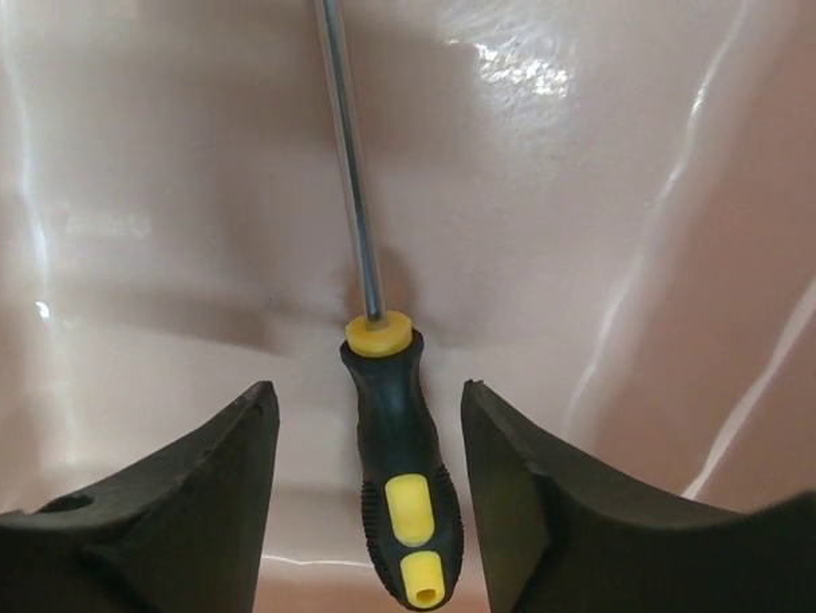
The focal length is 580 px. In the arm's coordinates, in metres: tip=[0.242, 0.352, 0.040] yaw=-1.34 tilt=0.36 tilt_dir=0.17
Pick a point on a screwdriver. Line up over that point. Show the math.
Screwdriver: at (410, 502)
Where the gripper would land: (372, 396)
Error right in the image ≈ 0.010 m
Error up in the image ≈ -0.021 m
Image right, in the arm's axes = (cos(yaw), sin(yaw)) = (cos(-1.34), sin(-1.34)) = (0.229, -0.973)
Image up, in the arm's axes = (-sin(yaw), cos(yaw)) = (0.973, 0.229)
Move = error right × image right + error up × image up = 0.010 × (0.229, -0.973) + (-0.021) × (0.973, 0.229) = (-0.018, -0.015) m
Goal = tip + move = (0.242, 0.352) + (-0.018, -0.015) = (0.224, 0.337) m
Length of the move = √((-0.018)² + (-0.015)²) = 0.023 m
Lined up before the move (within 0.02 m)? 0.023 ≥ 0.02, so no
